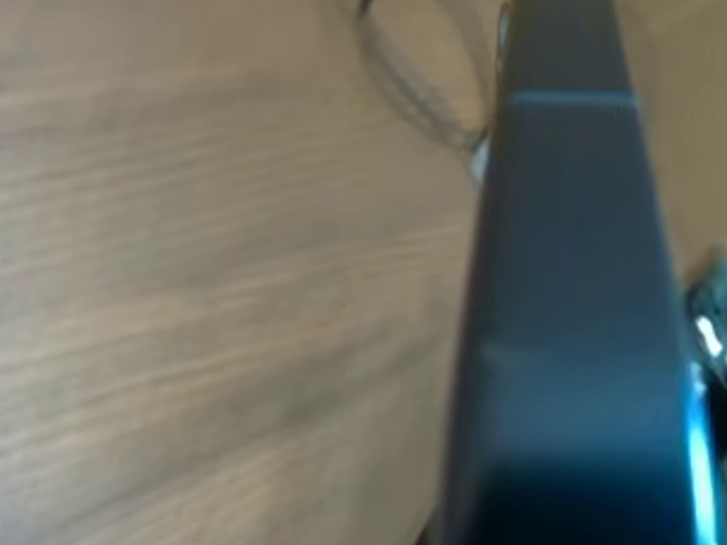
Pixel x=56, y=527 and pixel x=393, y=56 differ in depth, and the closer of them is pixel x=56, y=527.
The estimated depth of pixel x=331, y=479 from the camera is seventeen inches.
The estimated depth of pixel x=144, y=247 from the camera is sixteen inches.
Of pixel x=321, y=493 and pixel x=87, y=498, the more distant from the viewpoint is pixel x=321, y=493.
